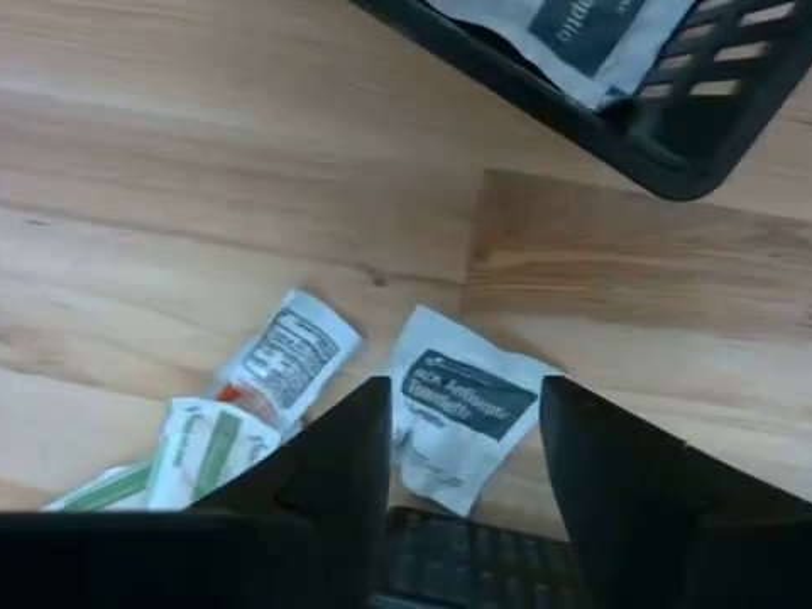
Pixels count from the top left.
Operator: Asked to hand over the right-hand one of the two as seen in the picture, which would you give, the red-marked sachet at (281, 356) or the dark blue label at (459, 393)?
Robot: the dark blue label
Operator: The gripper is over the red-marked sachet at (281, 356) and must go to the dark blue label at (459, 393). Which way across the image should it move, left or right?
Robot: right
